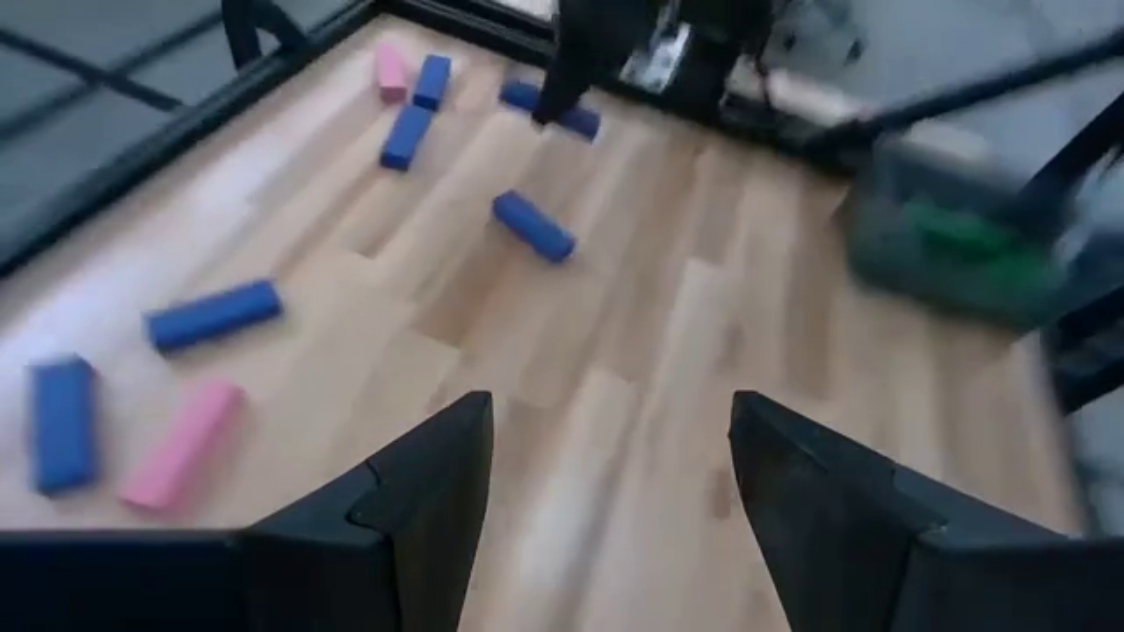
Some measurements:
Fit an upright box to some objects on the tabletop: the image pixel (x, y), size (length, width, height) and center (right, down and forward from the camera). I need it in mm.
- blue block: [188, 323], [72, 26, 16], [-220, 1, 364] mm

